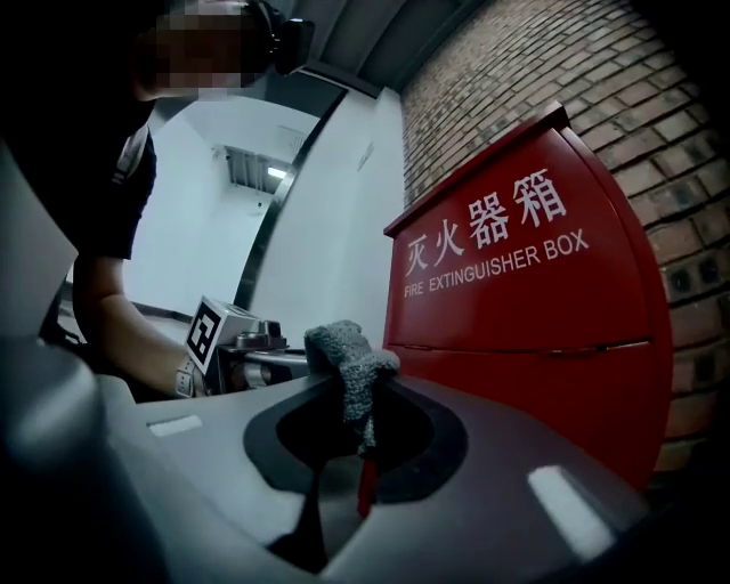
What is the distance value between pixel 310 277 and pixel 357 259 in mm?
191

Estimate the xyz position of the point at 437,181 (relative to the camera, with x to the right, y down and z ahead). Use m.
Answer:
(0.263, -0.402, 0.543)

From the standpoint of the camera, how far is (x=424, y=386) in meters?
0.08

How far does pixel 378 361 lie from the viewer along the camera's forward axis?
100 millimetres

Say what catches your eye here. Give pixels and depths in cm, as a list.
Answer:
- red fire extinguisher box (520, 321): 11.8 cm
- grey cloth (348, 367): 9.7 cm

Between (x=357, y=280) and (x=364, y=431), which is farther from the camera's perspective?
(x=357, y=280)

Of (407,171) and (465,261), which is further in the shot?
(407,171)

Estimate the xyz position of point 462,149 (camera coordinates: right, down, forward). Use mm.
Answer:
(328, -480, 439)

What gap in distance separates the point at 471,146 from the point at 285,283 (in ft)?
2.61

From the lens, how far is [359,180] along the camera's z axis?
0.76m

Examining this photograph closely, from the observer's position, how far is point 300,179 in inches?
27.23

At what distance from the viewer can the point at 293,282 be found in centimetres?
60.4

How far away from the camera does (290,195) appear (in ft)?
2.17

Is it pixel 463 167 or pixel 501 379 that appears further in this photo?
pixel 463 167

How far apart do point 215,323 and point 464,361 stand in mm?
251

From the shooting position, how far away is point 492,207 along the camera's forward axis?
159 millimetres

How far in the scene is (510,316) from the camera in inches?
5.03

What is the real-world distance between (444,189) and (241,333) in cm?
32.8
